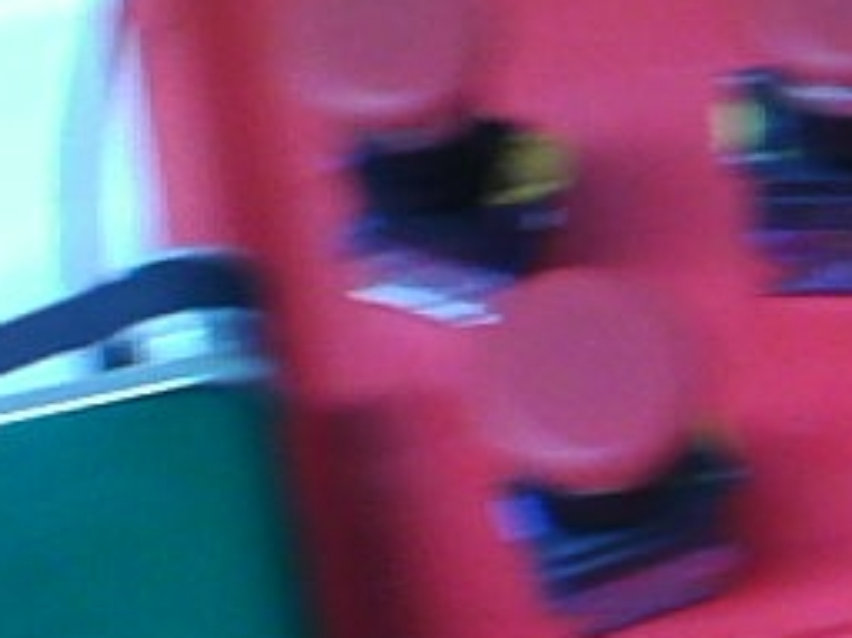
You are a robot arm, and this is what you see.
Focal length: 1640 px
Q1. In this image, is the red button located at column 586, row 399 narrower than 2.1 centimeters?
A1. no

